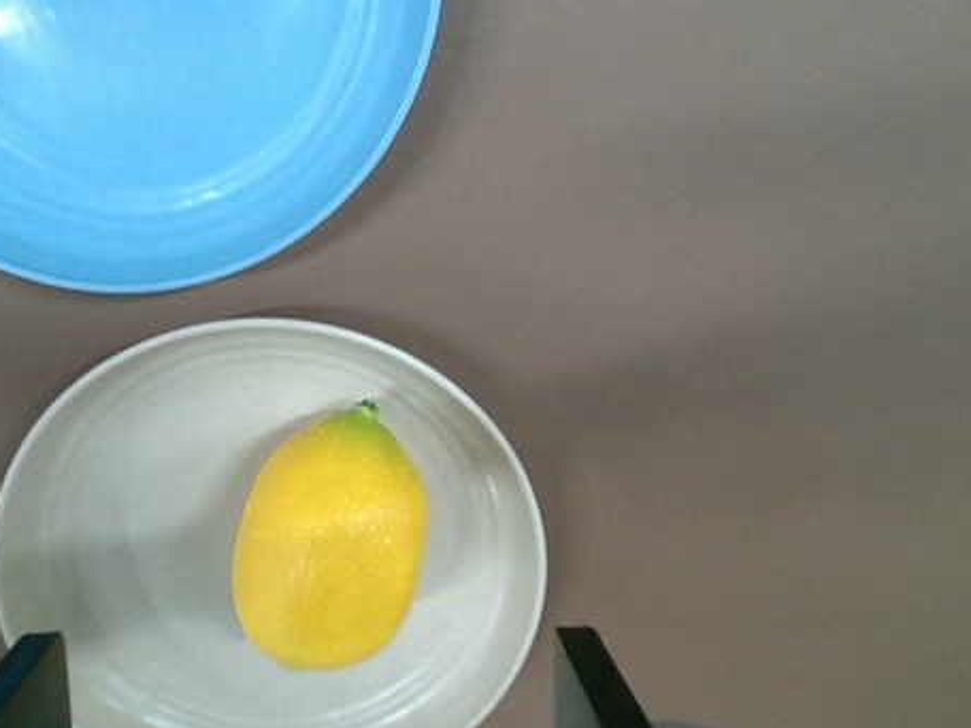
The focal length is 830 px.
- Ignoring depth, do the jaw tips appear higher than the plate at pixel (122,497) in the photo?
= no
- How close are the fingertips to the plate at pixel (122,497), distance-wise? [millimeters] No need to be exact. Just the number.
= 154
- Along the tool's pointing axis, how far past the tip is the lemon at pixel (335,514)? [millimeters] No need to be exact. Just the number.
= 86
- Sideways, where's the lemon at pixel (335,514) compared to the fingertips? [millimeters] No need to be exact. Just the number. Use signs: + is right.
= +2
